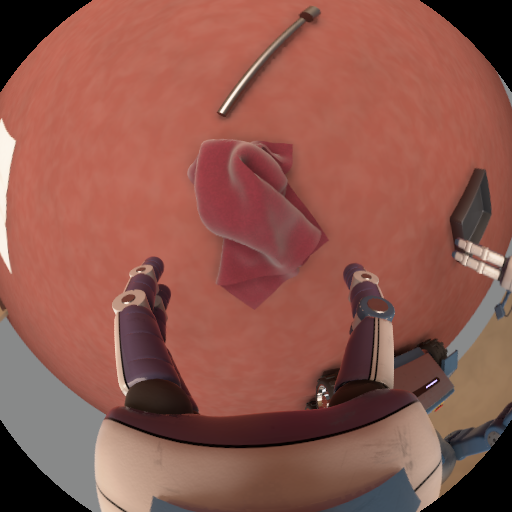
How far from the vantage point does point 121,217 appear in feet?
0.831

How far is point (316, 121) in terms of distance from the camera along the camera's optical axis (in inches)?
8.38

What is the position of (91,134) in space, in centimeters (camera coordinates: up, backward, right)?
(22.8, -18.7, -30.8)

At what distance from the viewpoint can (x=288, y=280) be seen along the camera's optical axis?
0.308 meters

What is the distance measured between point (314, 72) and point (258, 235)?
0.945 ft

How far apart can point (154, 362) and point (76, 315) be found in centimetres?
61.0

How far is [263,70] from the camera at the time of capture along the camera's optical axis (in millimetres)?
177

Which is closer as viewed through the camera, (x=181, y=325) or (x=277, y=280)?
(x=277, y=280)

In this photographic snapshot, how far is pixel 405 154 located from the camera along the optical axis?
8.85 inches

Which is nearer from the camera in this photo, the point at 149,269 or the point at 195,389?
the point at 149,269

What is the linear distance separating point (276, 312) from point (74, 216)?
468mm

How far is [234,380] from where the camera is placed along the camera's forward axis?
423mm

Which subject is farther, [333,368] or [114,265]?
[333,368]

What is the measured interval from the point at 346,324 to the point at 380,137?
386 mm

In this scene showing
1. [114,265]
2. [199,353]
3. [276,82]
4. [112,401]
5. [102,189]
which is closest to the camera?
[276,82]

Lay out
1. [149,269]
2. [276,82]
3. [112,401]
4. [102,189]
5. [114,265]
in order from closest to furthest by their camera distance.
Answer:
[149,269], [276,82], [102,189], [114,265], [112,401]

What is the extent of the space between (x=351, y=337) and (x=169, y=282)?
1.009 feet

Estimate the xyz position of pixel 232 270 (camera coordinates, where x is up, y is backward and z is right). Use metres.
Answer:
(-0.022, -0.278, -0.036)

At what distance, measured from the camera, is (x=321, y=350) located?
38.7cm

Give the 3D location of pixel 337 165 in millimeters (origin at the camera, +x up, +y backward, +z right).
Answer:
(139, -239, 126)

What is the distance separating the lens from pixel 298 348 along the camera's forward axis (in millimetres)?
378

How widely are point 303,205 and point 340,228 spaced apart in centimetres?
7.8

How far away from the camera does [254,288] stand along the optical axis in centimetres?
30.7
